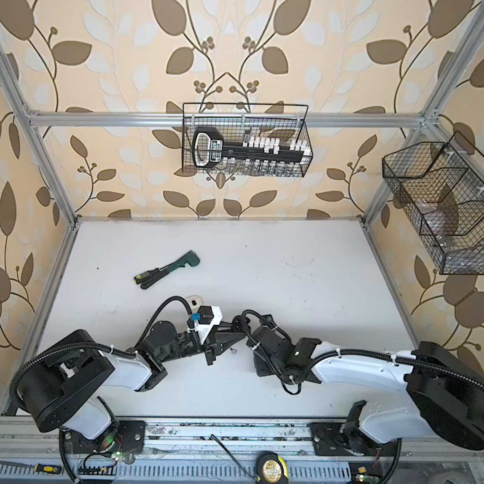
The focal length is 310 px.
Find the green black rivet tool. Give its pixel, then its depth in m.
(191, 259), 1.086 m
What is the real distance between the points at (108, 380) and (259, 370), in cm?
42.1
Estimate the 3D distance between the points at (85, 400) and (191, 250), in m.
0.694
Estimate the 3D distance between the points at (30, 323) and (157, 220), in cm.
56.4
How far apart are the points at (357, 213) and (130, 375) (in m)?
1.077
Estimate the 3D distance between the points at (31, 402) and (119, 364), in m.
0.139
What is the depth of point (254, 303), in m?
0.986
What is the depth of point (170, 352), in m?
0.675
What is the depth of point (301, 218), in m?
1.258
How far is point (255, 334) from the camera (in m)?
0.716
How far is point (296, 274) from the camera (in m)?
1.060
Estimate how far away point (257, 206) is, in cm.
122.2
